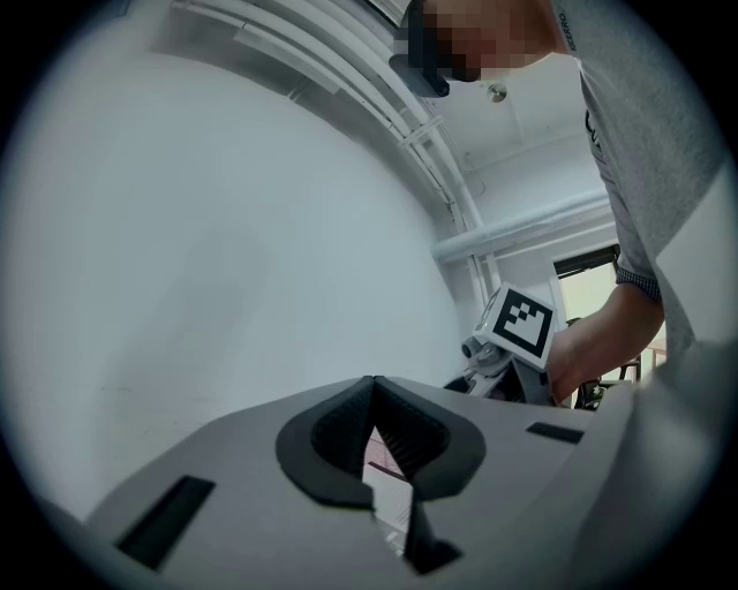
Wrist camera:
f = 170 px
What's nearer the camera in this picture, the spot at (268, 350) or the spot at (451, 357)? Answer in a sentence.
Of the spot at (451, 357) and the spot at (268, 350), the one nearer the lens is the spot at (268, 350).
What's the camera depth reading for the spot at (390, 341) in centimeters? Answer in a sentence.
The spot at (390, 341) appears at a camera distance of 95.3 cm.
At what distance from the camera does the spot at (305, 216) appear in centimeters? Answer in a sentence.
From the viewpoint of this photo, the spot at (305, 216) is 70.9 cm away.
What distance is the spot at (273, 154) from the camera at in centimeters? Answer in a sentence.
The spot at (273, 154) appears at a camera distance of 63.3 cm.
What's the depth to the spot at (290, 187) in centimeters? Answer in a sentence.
The spot at (290, 187) appears at a camera distance of 67.6 cm.
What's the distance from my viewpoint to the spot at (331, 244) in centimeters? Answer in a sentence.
Along the camera's viewing axis, the spot at (331, 244) is 79.5 cm out.
